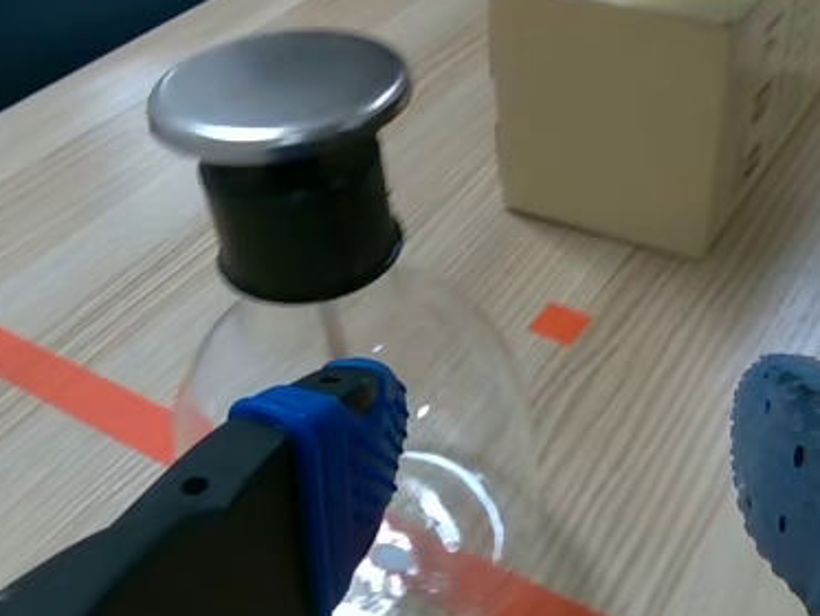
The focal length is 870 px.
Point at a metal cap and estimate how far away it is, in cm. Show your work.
Pixel: (282, 95)
Edge pixels: (151, 120), (408, 73)
Span in pixels = √((408 - 151)² + (120 - 73)²) = 261 px
True span ≈ 4.8 cm
Depth = focal length · true span / span in pixels = 870 · 4.8 / 261 = 16.0 cm
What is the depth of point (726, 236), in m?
0.370
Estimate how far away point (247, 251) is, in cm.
17.2
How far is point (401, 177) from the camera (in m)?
0.422
